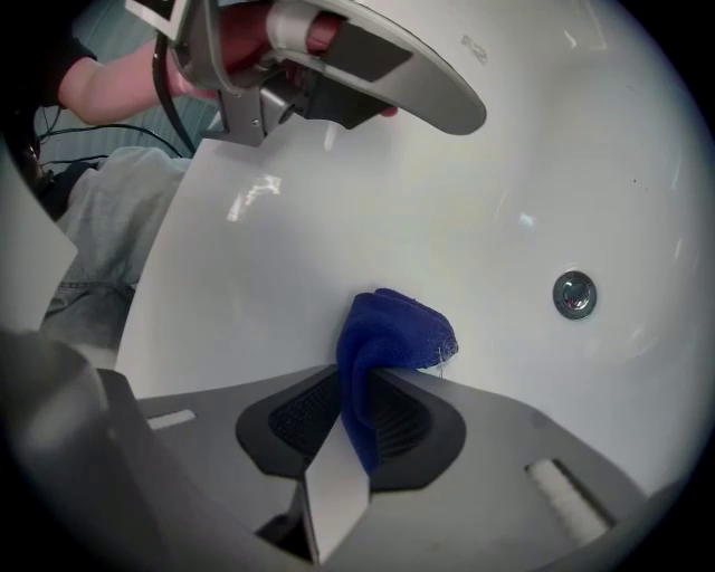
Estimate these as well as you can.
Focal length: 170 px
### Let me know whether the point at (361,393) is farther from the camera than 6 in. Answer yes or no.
no

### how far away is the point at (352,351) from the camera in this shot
4.3 in

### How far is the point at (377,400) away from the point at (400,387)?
1.1 in

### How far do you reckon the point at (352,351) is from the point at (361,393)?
1.1 in

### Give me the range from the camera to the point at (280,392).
2.6 in

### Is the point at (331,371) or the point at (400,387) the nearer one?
the point at (400,387)

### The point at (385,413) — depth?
3.2 in

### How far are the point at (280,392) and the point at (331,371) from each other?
1.5 in

